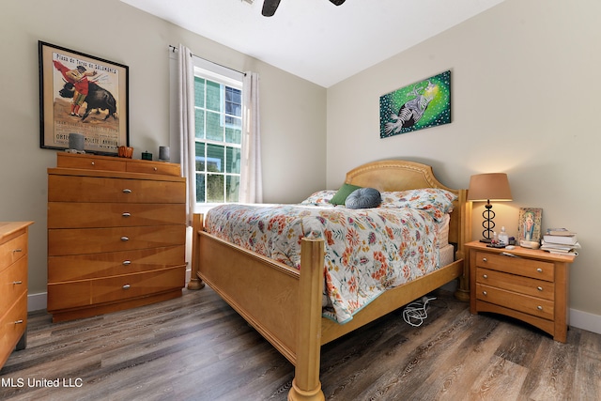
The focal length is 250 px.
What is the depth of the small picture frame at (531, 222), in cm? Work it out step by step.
Edge pixels: (530, 207), (530, 240)
Real size ≈ 27.7 cm
Apparent size = 240 - 207 = 33 px
Depth = focal length × real size / apparent size = 250 × 27.7 / 33 = 209.8 cm
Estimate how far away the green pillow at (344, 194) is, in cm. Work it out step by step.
Edge pixels: (329, 202), (361, 187)
Real size ≈ 42.3 cm
Apparent size = √((361 - 329)² + (202 - 187)²) = 35 px
Depth = focal length × real size / apparent size = 250 × 42.3 / 35 = 302.1 cm
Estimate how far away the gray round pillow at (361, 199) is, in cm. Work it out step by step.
Edge pixels: (344, 201), (382, 199)
Real size ≈ 37.4 cm
Apparent size = √((382 - 344)² + (201 - 199)²) = 38 px
Depth = focal length × real size / apparent size = 250 × 37.4 / 38 = 246.1 cm
